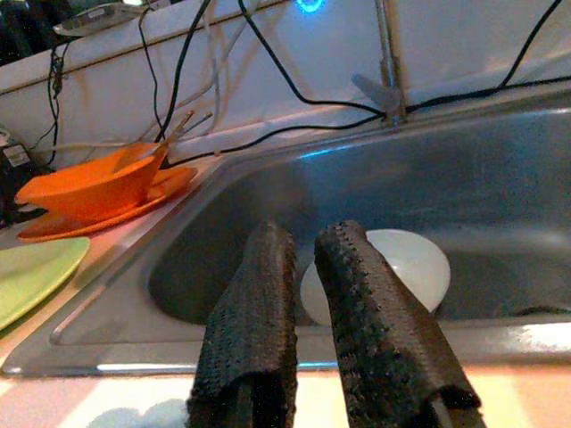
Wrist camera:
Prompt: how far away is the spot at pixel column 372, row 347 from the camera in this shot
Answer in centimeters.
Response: 6.1 cm

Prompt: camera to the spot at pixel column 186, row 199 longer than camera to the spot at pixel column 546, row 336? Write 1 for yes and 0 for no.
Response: 1

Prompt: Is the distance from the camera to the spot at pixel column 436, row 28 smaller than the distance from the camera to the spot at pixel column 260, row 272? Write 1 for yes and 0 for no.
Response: 0

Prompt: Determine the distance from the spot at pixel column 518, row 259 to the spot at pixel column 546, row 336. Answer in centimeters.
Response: 36.9 cm

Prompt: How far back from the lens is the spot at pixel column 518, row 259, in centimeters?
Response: 44.9 cm

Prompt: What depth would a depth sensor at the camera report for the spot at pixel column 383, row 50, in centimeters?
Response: 47.6 cm

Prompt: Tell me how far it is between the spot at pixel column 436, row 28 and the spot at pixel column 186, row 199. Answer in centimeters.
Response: 41.7 cm

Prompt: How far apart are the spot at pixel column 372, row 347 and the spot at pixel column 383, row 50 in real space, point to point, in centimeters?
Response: 49.3 cm

